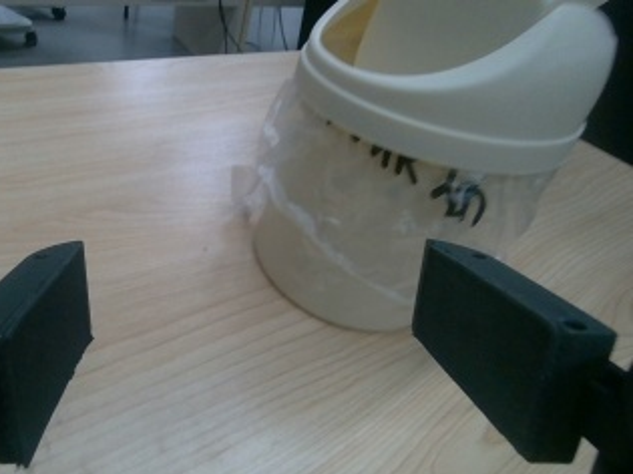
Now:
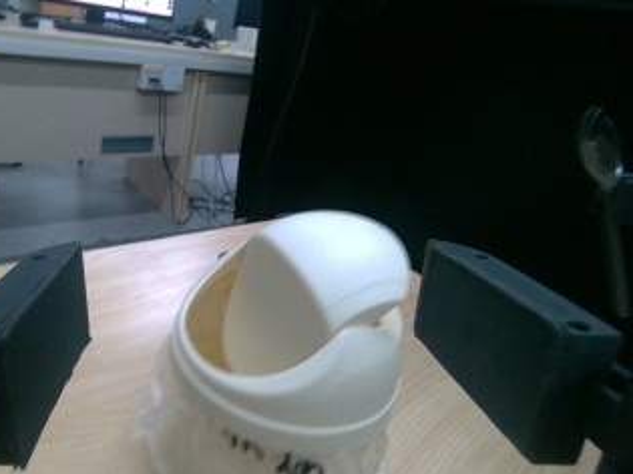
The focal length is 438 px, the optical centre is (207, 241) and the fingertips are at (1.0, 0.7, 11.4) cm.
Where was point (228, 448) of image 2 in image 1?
[375, 172]
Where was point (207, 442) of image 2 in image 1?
[347, 171]
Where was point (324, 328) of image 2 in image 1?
[535, 4]
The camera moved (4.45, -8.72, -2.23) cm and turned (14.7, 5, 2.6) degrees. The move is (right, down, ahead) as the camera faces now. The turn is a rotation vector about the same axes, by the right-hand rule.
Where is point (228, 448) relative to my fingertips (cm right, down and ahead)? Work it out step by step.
Same point in image 1: (375, 172)
Lens distortion: small
Without the rotation = (375, 172) rotated by (-14.7, -5, -2.6) degrees = (330, 279)
Disparity in y = 279 − 448 = -169 px
Pixels from centre = 279 − 241 = 38 px
Depth = (focal length × move down − pixels from centre × move ahead) / disparity = (438 × (-8.72) − 38 × (-2.23)) / (-169) = (-3819.36 − (-84.74)) / (-169) = -3734.62 / (-169) = 22.1 cm
Right of the camera ≈ 1.0 cm
Down from the camera ≈ 10.6 cm
Offset = (right, down, depth) − fingertips = (1.0, 10.6, 22.1) − (1.0, 0.7, 11.4) = (0.0, 9.9, 10.7) cm
If I closed now, would that point be between the fingertips? no
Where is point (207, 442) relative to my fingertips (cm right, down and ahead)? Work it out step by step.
Same point in image 1: (347, 171)
Lens distortion: small
Without the rotation = (347, 171) rotated by (-14.7, -5, -2.6) degrees = (304, 279)
Disparity in y = 279 − 442 = -163 px
Pixels from centre = 279 − 241 = 38 px
Depth = (focal length × move down − pixels from centre × move ahead) / disparity = (438 × (-8.72) − 38 × (-2.23)) / (-163) = (-3819.36 − (-84.74)) / (-163) = -3734.62 / (-163) = 22.9 cm
Right of the camera = (x − centre x) × depth / focal length = (207 − 207) × 22.9 / 438 = 0.0 cm
Down from the camera = (y − centre y) × depth / focal length = (442 − 241) × 22.9 / 438 = 10.5 cm
Offset = (right, down, depth) − fingertips = (0.0, 10.5, 22.9) − (1.0, 0.7, 11.4) = (-1.0, 9.8, 11.5) cm
If I closed now, would that point be between the fingertips? no
